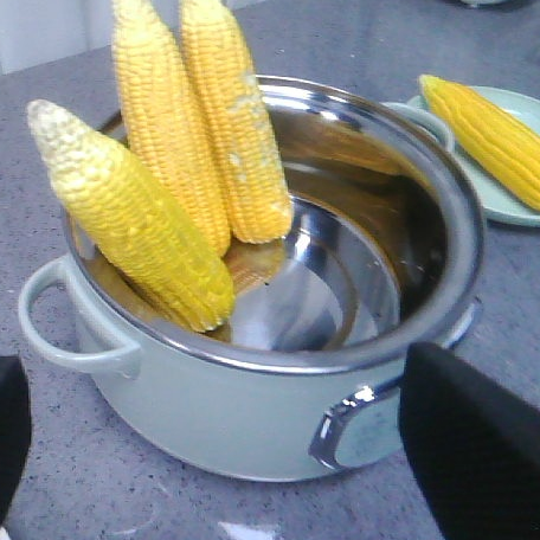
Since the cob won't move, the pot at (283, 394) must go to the left in the image to meet it.
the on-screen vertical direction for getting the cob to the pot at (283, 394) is down
